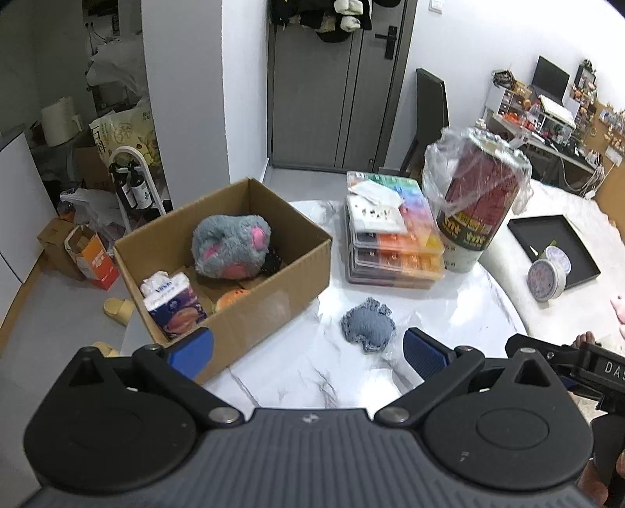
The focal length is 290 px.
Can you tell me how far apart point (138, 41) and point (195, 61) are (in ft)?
0.862

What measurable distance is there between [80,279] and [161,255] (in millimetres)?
1240

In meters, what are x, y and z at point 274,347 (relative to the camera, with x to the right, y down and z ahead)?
(-0.041, 0.098, 0.324)

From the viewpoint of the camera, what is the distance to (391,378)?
305mm

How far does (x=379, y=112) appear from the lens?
1.604 metres

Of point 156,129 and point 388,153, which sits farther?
point 388,153

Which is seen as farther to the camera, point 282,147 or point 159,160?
point 282,147

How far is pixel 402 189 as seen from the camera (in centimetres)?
46.4

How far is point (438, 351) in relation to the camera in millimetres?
101

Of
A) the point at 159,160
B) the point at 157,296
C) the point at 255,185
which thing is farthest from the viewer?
the point at 159,160

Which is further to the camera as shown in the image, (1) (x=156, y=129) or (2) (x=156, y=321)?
(1) (x=156, y=129)

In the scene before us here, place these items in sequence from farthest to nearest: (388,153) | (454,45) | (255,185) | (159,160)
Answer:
(388,153) → (454,45) → (159,160) → (255,185)

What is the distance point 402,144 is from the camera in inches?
68.94

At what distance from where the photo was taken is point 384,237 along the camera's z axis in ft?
1.242

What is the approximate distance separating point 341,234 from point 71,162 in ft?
5.334

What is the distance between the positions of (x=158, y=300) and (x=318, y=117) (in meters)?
1.703

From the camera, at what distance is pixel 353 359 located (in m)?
0.321

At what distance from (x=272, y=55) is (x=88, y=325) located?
5.569 ft

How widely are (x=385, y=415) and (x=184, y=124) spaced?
3.113 ft

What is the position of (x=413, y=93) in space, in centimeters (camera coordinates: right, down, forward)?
(63.4, -102.2, 148.0)

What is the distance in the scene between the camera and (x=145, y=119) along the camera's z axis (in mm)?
784

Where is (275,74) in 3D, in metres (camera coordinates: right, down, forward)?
(-0.201, -1.106, 1.451)

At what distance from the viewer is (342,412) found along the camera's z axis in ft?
0.200
